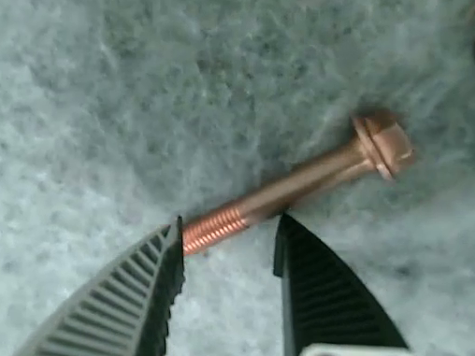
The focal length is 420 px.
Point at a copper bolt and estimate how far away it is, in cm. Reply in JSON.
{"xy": [306, 178], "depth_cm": 13.5}
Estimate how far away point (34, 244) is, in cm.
16.6
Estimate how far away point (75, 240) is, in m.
0.16
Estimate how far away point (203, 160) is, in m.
0.14
